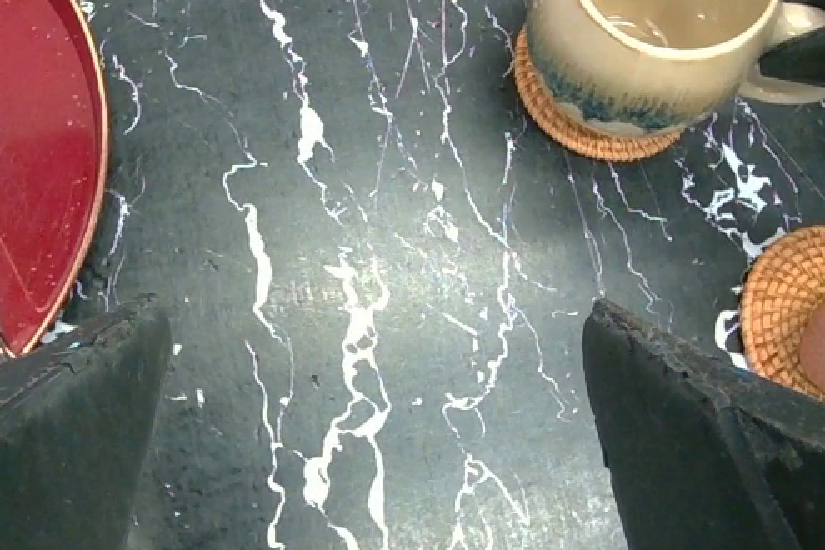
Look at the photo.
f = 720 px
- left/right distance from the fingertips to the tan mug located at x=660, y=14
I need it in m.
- About 0.133 meters to the right.
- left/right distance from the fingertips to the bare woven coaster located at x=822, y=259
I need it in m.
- About 0.228 meters to the right.
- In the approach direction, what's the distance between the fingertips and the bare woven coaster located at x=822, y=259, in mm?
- Approximately 143 millimeters.
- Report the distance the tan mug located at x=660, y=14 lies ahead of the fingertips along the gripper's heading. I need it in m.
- 0.215 meters from the fingertips.
